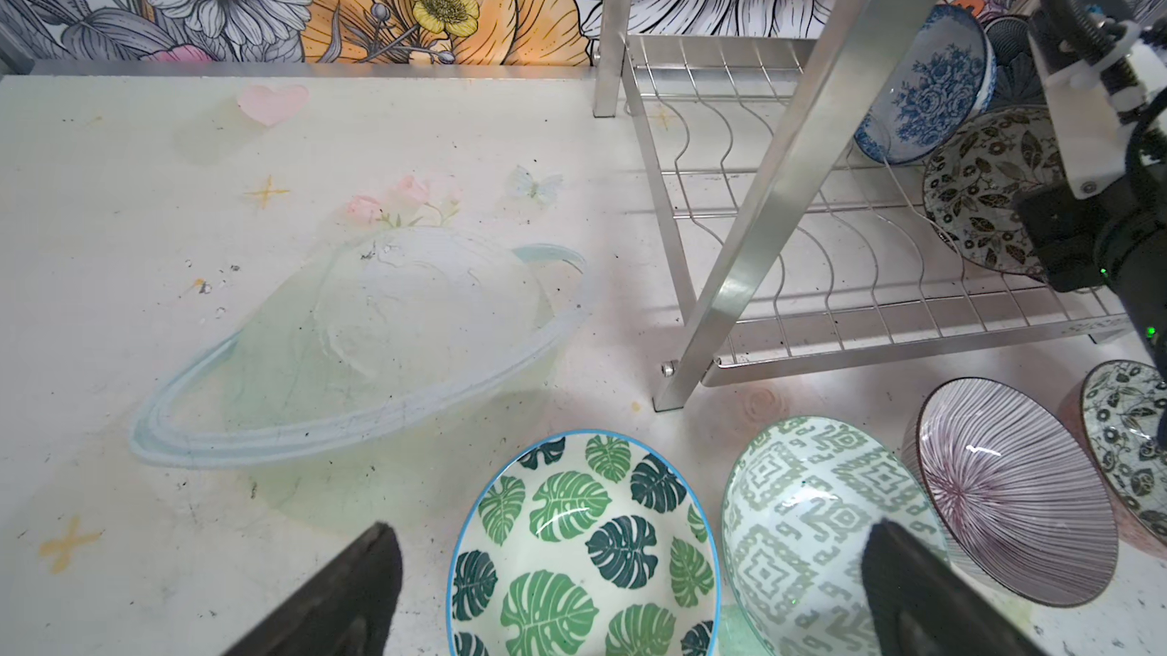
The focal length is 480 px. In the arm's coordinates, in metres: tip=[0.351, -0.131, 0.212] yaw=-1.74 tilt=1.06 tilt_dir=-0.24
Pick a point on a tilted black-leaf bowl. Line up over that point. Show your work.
Tilted black-leaf bowl: at (982, 196)
Spot straight below the gripper: (580, 602)
Gap right in the picture ≈ 0.299 m
Gap up in the picture ≈ 0.250 m
Picture right, in the arm's axes = (cos(yaw), sin(yaw)) = (cos(-1.74), sin(-1.74)) = (-0.168, -0.986)
Picture up, in the arm's axes = (-sin(yaw), cos(yaw)) = (0.986, -0.168)
Move = gap right × picture right + gap up × picture up = 0.299 × (-0.168, -0.986) + 0.250 × (0.986, -0.168) = (0.196, -0.337) m
Goal = tip + move = (0.351, -0.131) + (0.196, -0.337) = (0.547, -0.468) m
Length of the move = √(0.196² + (-0.337)²) = 0.390 m
Lined up already (within 0.02 m)? 0.390 ≥ 0.02, so no
